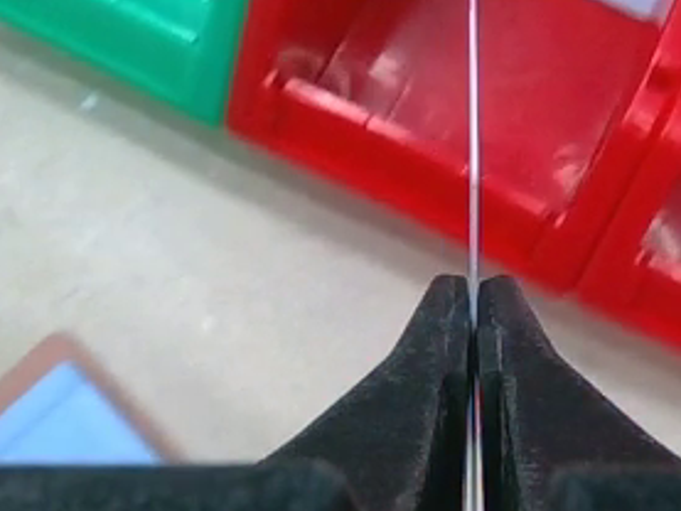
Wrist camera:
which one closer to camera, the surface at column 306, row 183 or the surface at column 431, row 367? The surface at column 431, row 367.
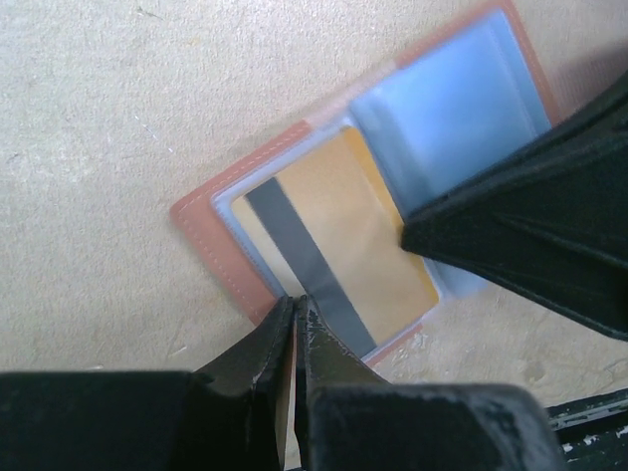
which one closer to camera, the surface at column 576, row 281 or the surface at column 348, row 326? The surface at column 576, row 281.
